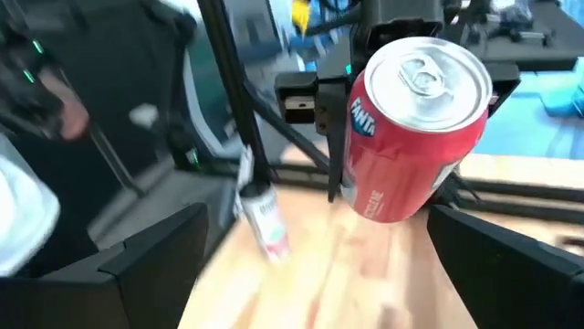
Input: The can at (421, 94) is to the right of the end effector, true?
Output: Yes.
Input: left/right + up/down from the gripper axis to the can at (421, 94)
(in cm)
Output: 4.3 right and 3.9 up
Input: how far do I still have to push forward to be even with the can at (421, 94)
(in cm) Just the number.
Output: 3.6
